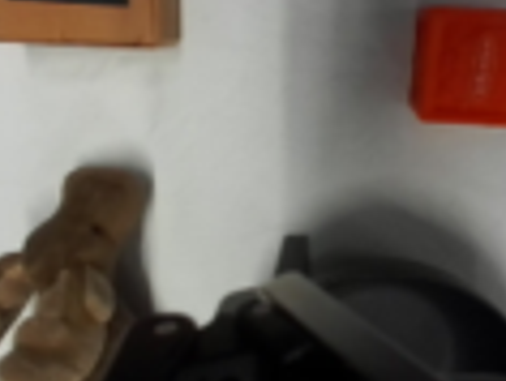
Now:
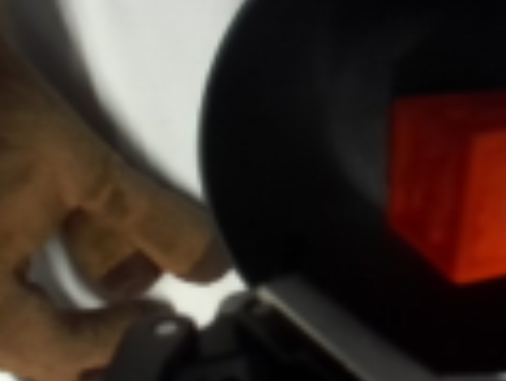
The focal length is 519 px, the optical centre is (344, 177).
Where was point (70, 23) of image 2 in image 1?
[146, 263]
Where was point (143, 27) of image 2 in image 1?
[195, 271]
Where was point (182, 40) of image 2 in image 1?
[219, 282]
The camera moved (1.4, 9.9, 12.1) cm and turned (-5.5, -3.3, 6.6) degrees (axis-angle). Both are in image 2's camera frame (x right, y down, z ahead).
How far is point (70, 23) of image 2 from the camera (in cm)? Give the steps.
In image 1: (146, 263)
Lens distortion: small
With the camera's turn undone = (146, 263) rotated by (5.5, 3.3, -6.6) degrees = (190, 231)
Shift in y = 231 - 23 = 208 px
Pixels from centre = 231 - 177 = 54 px
Depth = (focal length * move down - pixels from centre * move ahead) / shift = (519 * 9.9 - 54 * 12.1) / 208 = (5138.1 - 653.4) / 208 = 4484.7 / 208 = 21.6 cm
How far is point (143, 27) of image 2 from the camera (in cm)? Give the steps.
In image 1: (195, 271)
Lens distortion: small
With the camera's turn undone = (195, 271) rotated by (5.5, 3.3, -6.6) degrees = (237, 234)
Shift in y = 234 - 27 = 207 px
Pixels from centre = 234 - 177 = 57 px
Depth = (focal length * move down - pixels from centre * move ahead) / shift = (519 * 9.9 - 57 * 12.1) / 207 = (5138.1 - 689.7) / 207 = 4448.4 / 207 = 21.5 cm
